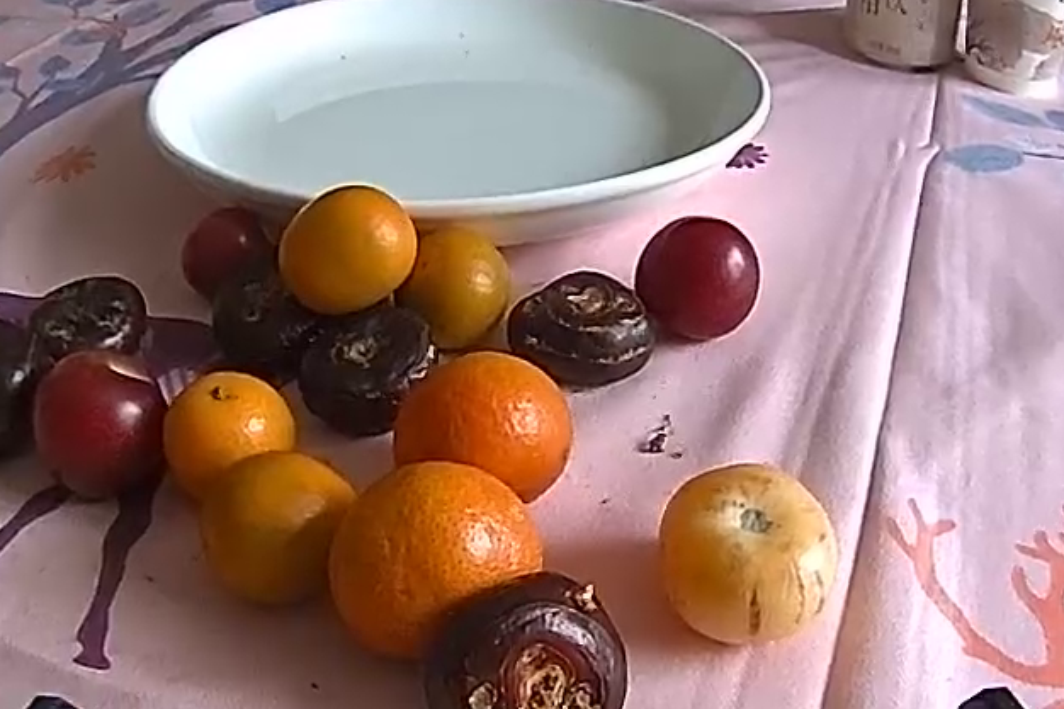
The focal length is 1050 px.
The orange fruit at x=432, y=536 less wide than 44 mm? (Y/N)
Y
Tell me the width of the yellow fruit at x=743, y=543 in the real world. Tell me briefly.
40 mm
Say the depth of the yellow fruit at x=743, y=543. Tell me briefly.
Estimated at 227 mm.
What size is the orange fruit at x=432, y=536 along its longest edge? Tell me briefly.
Roughly 46 mm.
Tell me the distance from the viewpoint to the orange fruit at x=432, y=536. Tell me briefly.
Its depth is about 216 mm.
